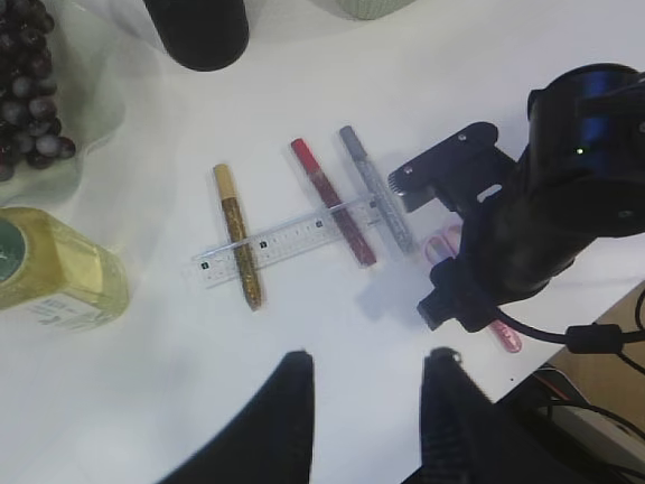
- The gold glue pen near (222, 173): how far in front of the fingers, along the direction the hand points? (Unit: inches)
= 14
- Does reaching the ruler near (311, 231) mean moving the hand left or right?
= left
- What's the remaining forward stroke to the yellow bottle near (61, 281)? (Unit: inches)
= 8
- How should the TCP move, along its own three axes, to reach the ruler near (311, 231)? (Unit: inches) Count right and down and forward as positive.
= (-2, 3, 14)
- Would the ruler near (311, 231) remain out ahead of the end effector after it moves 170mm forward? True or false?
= True
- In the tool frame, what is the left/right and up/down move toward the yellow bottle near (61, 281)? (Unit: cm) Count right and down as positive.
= (-18, 7)
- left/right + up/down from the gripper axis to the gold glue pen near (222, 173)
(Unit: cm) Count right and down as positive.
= (-12, 4)
